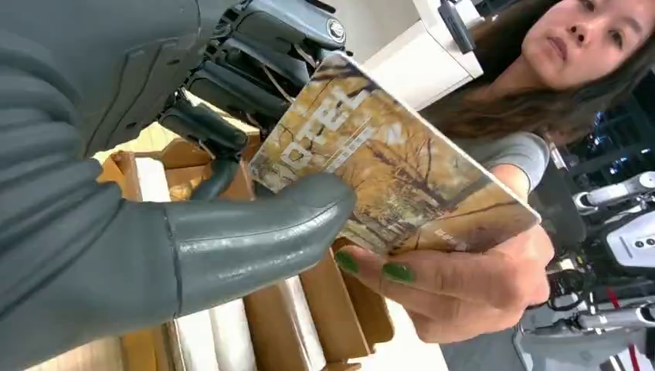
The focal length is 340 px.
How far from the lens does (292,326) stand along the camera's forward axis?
0.248 metres

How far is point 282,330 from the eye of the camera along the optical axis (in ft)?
0.823
